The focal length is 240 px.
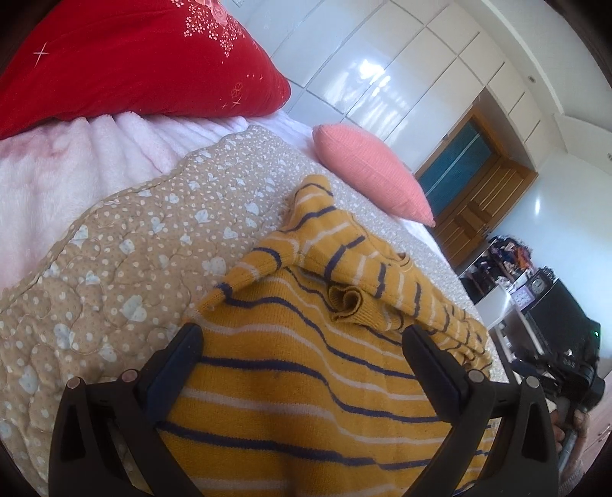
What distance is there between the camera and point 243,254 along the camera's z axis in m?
0.18

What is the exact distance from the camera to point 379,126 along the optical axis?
1920 mm

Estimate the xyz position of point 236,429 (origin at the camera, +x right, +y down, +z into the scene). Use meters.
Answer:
(-0.029, 0.074, 0.077)

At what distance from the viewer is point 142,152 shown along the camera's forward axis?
18.6 cm

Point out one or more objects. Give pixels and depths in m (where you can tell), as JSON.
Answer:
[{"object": "red pillow", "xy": [126, 57]}, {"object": "small mustard-yellow sweater", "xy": [306, 382], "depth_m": 0.096}, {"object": "cuff", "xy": [346, 301]}, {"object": "pink cushion", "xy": [375, 172], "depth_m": 0.570}, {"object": "pale pink fleece blanket", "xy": [57, 172]}, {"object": "tan dotted quilt", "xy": [126, 267], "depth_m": 0.107}]

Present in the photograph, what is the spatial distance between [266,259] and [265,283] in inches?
0.65

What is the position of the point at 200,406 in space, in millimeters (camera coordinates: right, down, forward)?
(-45, 66, 80)

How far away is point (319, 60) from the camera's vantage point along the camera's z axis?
1.57m

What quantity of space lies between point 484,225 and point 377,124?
5.981ft

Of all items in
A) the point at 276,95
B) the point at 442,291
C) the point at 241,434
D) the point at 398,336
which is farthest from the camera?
the point at 276,95

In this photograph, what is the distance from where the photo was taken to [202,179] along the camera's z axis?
20.6 centimetres

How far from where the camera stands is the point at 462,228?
265.0 centimetres

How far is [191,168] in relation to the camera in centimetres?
20.6

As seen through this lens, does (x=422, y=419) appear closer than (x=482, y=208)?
Yes

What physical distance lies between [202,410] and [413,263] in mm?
387

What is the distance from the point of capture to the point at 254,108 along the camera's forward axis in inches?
18.75

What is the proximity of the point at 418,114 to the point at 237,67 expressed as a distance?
2208mm

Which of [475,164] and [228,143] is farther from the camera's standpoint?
[475,164]
